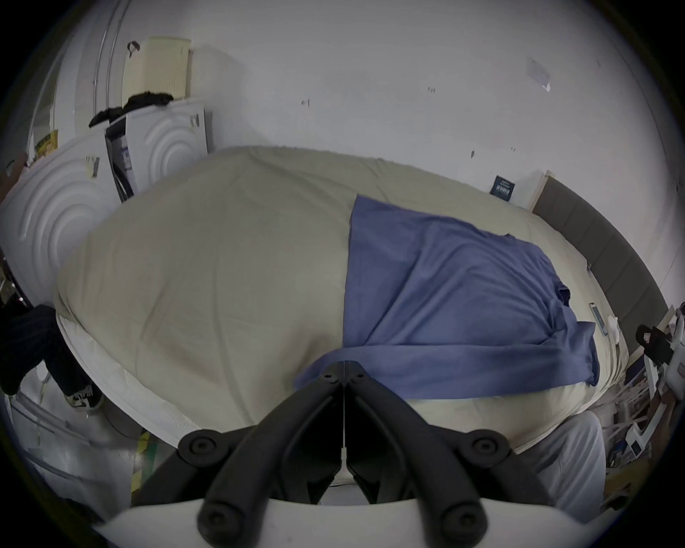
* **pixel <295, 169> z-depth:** 53.7 centimetres
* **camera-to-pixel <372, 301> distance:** 25.3 centimetres
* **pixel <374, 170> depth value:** 66.8 centimetres
